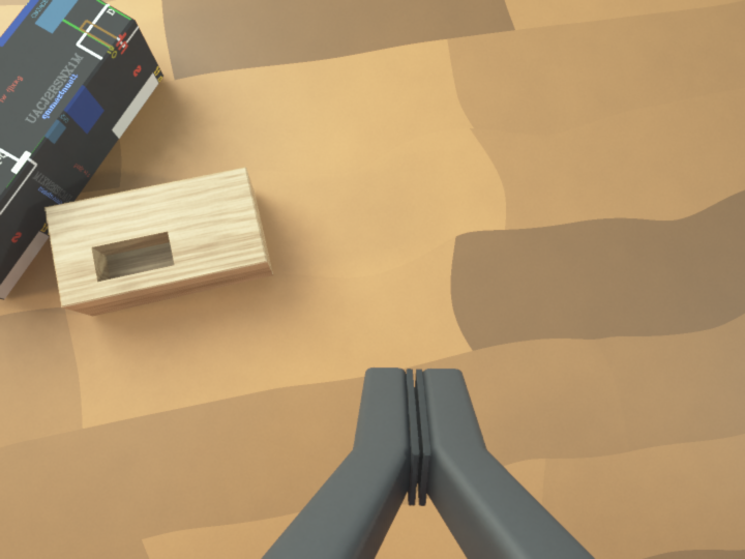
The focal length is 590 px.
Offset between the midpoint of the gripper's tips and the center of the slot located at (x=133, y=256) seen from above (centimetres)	9.6
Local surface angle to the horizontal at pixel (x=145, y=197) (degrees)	0
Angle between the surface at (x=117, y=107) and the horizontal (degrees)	90
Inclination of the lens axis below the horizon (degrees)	79
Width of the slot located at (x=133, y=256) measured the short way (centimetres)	1.2
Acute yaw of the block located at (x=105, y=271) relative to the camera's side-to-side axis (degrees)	14
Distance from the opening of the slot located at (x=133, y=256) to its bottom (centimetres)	1.4
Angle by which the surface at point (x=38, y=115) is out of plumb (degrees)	90
